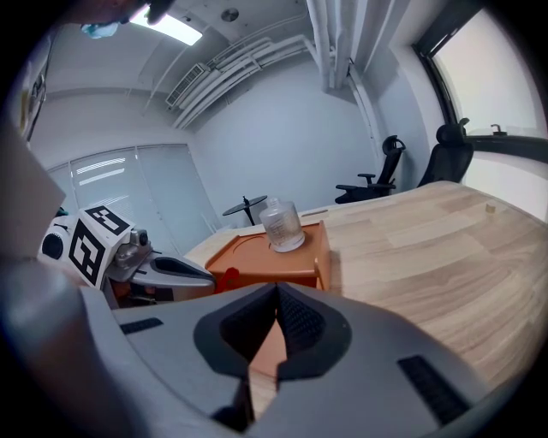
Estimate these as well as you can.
The z-distance from the camera to the spot at (238,188) is 7.8 feet.
The camera is separated from the spot at (373,133) by 3.6 feet.
The z-distance from the camera to the spot at (334,138) is 5.3 feet.
The distance of the spot at (238,188) from the spot at (275,174) is about 2.5 feet.
The spot at (306,125) is at a depth of 5.4 feet.
From the viewpoint of this photo, the spot at (235,158) is 7.1 feet away.
